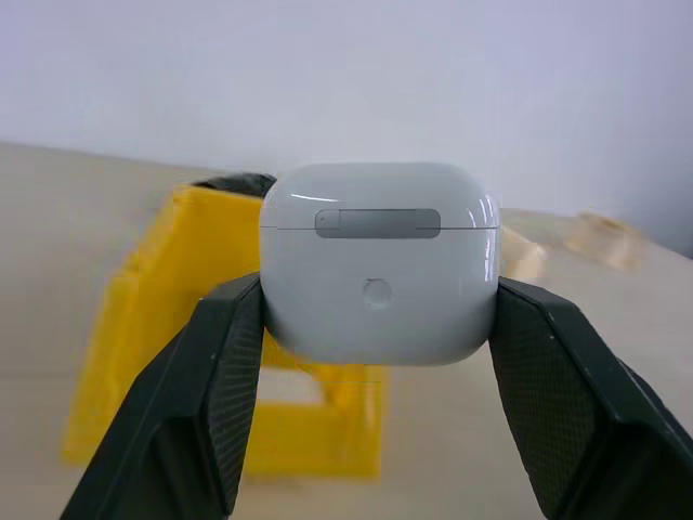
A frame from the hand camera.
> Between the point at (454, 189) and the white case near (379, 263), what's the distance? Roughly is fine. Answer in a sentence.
As the crow flies, the point at (454, 189) to the white case near (379, 263) is 2 cm.
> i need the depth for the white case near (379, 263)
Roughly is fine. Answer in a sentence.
Relative to the camera, the white case near (379, 263) sits at a depth of 9 cm.
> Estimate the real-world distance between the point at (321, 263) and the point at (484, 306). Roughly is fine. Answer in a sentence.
Going straight from the point at (321, 263) to the point at (484, 306) covers 4 cm.
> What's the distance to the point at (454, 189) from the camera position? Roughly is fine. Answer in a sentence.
In camera coordinates, the point at (454, 189) has a depth of 9 cm.
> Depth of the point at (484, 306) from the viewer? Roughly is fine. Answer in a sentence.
The point at (484, 306) has a depth from the camera of 9 cm.
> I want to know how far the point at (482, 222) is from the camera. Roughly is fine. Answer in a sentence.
Relative to the camera, the point at (482, 222) sits at a depth of 9 cm.
